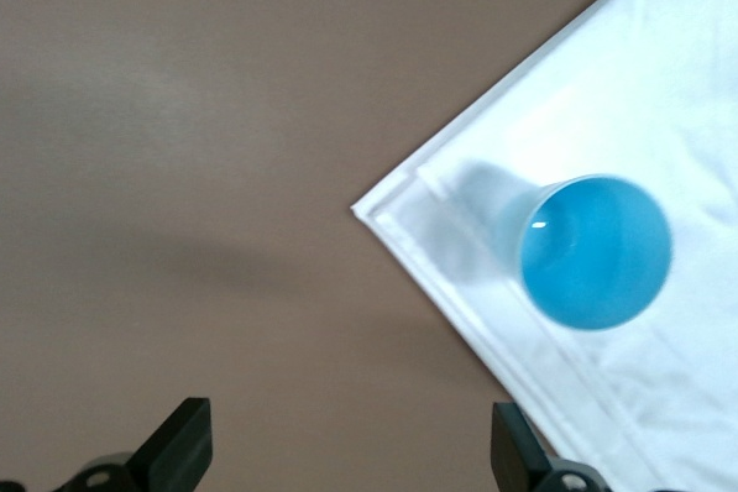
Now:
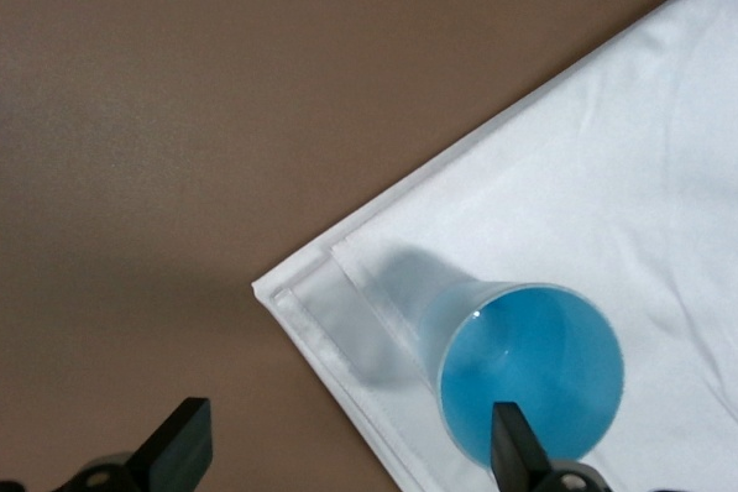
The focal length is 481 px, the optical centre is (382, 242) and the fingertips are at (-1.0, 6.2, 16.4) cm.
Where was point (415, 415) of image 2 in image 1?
[496, 304]
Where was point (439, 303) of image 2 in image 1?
[509, 208]
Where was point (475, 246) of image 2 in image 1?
[539, 157]
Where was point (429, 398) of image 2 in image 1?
[507, 290]
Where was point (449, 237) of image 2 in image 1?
[515, 151]
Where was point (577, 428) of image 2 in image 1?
[633, 297]
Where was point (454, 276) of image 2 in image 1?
[521, 184]
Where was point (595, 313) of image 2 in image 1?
[645, 198]
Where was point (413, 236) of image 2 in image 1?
[484, 153]
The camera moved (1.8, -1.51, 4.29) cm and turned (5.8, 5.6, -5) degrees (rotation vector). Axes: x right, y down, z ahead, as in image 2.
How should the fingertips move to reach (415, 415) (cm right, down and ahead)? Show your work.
Same point in image 1: (496, 304)
Lens distortion: small
Corrected for the turn = (496, 304) rotated by (-5.8, -5.6, 5) degrees = (441, 361)
Parallax in y = 361 - 415 = -54 px
Pixels from centre = 361 - 242 = 119 px
Depth = (focal length · move down - pixels from centre · move ahead) / parallax = (481 · (-1.51) - 119 · 4.29) / (-54) = (-726.31 - 510.51) / (-54) = -1236.82 / (-54) = 22.9 cm
Right of the camera = (x - centre x) · depth / focal length = (415 - 382) · 22.9 / 481 = 1.6 cm
Down from the camera = (y - centre y) · depth / focal length = (415 - 242) · 22.9 / 481 = 8.2 cm
From the fingertips = (right, down, depth) - fingertips = (1.6, 8.2, 22.9) - (-1.0, 6.2, 16.4) = (2.6, 2.0, 6.5) cm
Is that point where the fingertips would close? no
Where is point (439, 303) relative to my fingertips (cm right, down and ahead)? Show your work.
Same point in image 1: (509, 208)
Lens distortion: small
Corrected for the turn = (509, 208) rotated by (-5.8, -5.6, 5) degrees = (460, 266)
Parallax in y = 266 - 303 = -37 px
Pixels from centre = 266 - 242 = 24 px
Depth = (focal length · move down - pixels from centre · move ahead) / parallax = (481 · (-1.51) - 24 · 4.29) / (-37) = (-726.31 - 102.96) / (-37) = -829.27 / (-37) = 22.4 cm
Right of the camera = (x - centre x) · depth / focal length = (439 - 382) · 22.4 / 481 = 2.7 cm
Down from the camera = (y - centre y) · depth / focal length = (303 - 242) · 22.4 / 481 = 2.8 cm
From the fingertips = (right, down, depth) - fingertips = (2.7, 2.8, 22.4) - (-1.0, 6.2, 16.4) = (3.7, -3.4, 6.0) cm
Is that point where the fingertips would close? no
